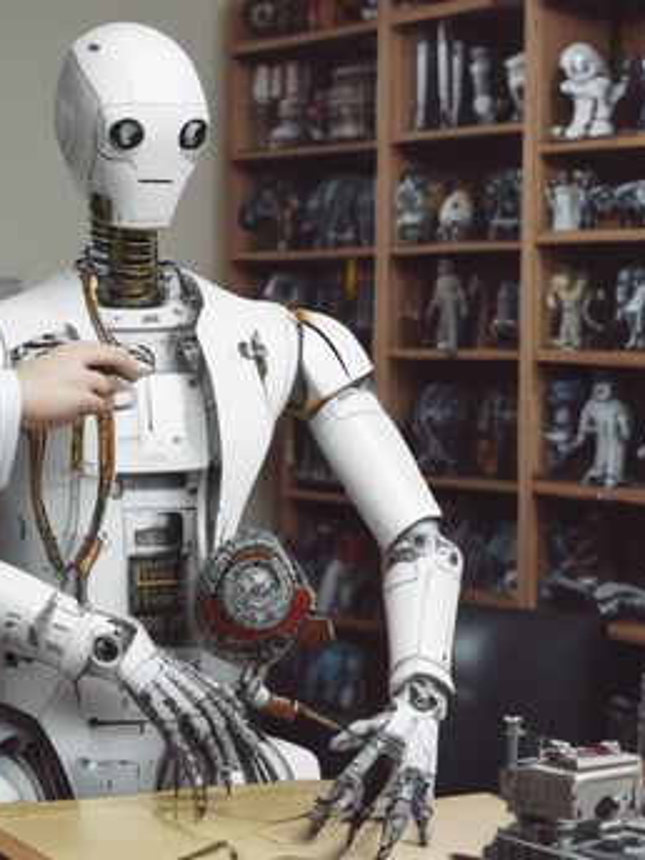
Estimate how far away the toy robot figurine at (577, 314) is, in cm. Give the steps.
Endpoints: (568, 268), (577, 350)
Real size ≈ 19.3 cm
Size in the image = sqrt((577 - 568)^2 + (350 - 268)^2) = 82 px
Focal length ≈ 1940 px
Depth = focal length * real size / size in the image = 1940 * 19.3 / 82 = 456.6 cm
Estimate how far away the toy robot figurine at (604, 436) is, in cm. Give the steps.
Endpoints: (605, 376), (592, 486)
Real size ≈ 25.7 cm
Size in the image = sqrt((605 - 592)^2 + (486 - 376)^2) = 111 px
Depth = focal length * real size / size in the image = 1940 * 25.7 / 111 = 449.2 cm
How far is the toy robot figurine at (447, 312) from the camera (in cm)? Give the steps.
Endpoints: (454, 262), (438, 350)
Real size ≈ 22.6 cm
Size in the image = sqrt((454 - 438)^2 + (350 - 262)^2) = 89 px
Depth = focal length * real size / size in the image = 1940 * 22.6 / 89 = 492.6 cm
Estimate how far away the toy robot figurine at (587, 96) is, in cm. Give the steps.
Endpoints: (586, 42), (586, 138)
Real size ≈ 22.3 cm
Size in the image = 138 - 42 = 96 px
Depth = focal length * real size / size in the image = 1940 * 22.3 / 96 = 450.6 cm
